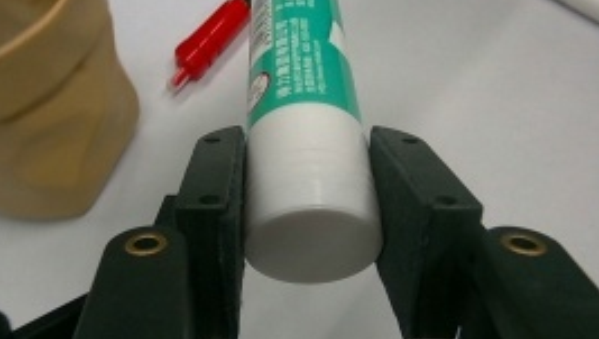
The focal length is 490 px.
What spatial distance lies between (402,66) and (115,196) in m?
0.133

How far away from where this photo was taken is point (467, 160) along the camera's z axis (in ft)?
0.637

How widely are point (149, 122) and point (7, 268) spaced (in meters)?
0.074

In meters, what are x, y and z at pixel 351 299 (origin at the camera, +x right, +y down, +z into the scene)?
(0.017, 0.043, 0.160)

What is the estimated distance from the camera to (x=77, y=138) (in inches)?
5.59

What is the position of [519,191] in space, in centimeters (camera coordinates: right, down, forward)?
(8.3, 0.9, 18.8)

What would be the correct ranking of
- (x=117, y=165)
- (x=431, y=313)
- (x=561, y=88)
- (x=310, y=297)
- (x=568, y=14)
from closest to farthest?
(x=431, y=313)
(x=310, y=297)
(x=117, y=165)
(x=561, y=88)
(x=568, y=14)

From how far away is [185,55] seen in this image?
200 mm

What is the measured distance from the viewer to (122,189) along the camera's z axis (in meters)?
0.175

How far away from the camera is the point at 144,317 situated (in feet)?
0.194

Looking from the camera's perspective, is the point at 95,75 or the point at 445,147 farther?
the point at 445,147

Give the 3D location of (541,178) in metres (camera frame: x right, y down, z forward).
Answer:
(0.093, 0.004, 0.192)

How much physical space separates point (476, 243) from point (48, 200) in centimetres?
13.3

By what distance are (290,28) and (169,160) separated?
92 millimetres

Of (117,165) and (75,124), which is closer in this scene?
(75,124)

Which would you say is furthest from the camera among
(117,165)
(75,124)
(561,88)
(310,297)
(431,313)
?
(561,88)

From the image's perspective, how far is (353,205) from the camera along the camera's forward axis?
7.9cm

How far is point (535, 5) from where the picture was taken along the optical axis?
0.247 m

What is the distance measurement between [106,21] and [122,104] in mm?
31

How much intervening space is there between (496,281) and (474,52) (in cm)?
18.5

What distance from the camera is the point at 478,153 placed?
196 mm

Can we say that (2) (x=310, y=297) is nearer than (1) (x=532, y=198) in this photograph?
Yes

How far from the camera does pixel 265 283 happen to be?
0.524 feet
